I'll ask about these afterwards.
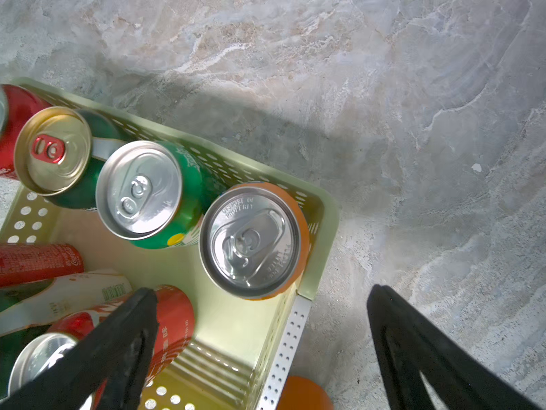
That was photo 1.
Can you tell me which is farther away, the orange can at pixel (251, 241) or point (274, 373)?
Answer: point (274, 373)
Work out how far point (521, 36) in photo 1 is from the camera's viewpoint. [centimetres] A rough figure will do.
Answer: about 26 cm
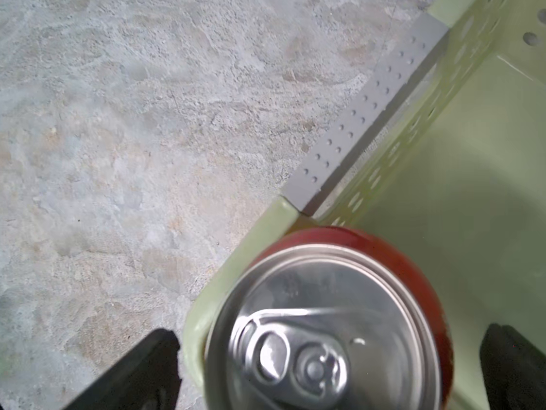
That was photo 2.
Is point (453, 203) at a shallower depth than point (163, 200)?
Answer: yes
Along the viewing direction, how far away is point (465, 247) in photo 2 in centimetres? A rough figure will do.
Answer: about 16 cm
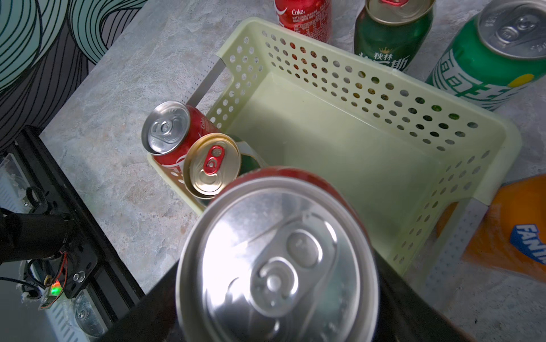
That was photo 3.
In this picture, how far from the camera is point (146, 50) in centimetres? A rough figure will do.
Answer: about 45 cm
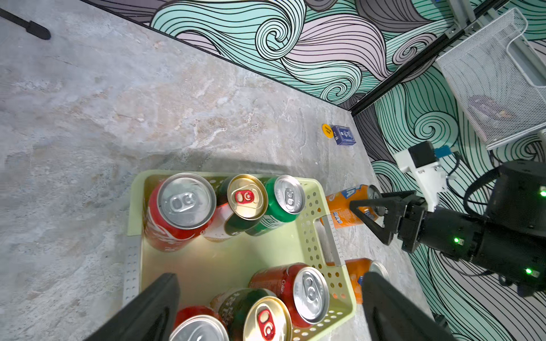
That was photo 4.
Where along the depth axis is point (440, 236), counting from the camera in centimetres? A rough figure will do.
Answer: about 26 cm
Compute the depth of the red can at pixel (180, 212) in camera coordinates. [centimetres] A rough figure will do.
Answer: about 18 cm
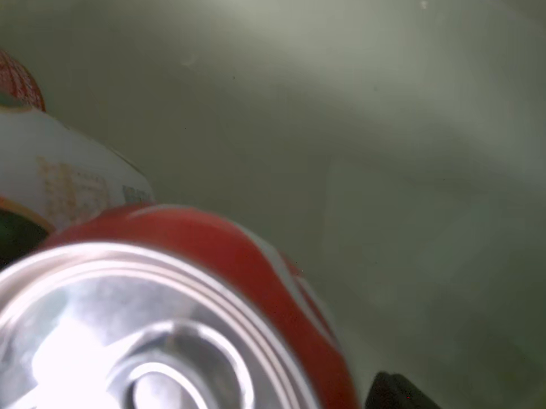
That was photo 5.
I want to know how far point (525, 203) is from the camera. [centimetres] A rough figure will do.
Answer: about 15 cm
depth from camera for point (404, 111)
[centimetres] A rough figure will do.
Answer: about 16 cm
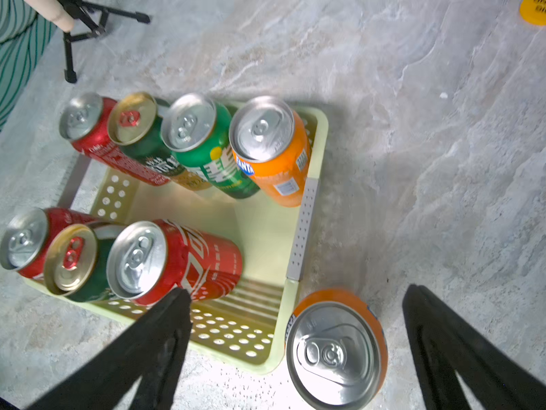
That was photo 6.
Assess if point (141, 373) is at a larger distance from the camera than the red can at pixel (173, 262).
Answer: no
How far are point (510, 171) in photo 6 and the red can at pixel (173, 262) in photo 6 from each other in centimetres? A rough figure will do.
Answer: about 35 cm
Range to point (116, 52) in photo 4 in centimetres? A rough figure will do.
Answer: about 33 cm
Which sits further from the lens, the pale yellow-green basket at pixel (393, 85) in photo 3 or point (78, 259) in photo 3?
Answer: point (78, 259) in photo 3
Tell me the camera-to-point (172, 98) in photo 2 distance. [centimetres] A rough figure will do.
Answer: about 24 cm
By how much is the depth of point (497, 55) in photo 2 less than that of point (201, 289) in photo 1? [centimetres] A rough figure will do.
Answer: 5 cm
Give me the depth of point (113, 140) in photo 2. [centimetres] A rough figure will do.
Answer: about 25 cm
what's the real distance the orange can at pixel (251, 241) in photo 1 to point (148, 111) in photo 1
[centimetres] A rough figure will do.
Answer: about 24 cm
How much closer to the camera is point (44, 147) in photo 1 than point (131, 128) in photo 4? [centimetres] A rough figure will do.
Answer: 16 cm
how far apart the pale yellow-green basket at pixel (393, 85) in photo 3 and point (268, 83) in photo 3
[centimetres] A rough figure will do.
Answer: about 19 cm
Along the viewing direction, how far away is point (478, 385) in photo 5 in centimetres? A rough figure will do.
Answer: about 15 cm
